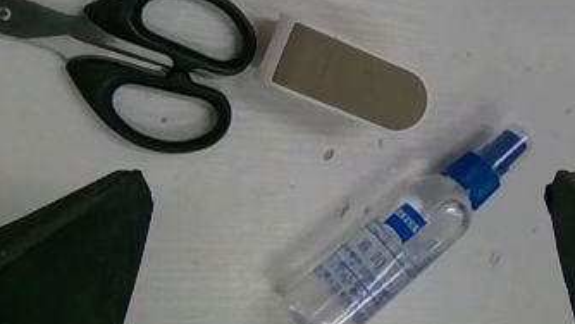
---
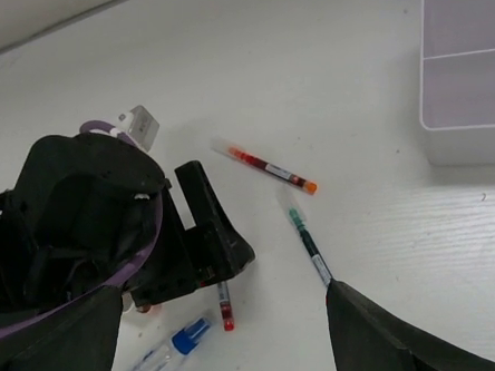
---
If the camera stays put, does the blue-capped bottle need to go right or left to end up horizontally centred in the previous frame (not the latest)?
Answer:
Left
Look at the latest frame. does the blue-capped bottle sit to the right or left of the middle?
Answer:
Left
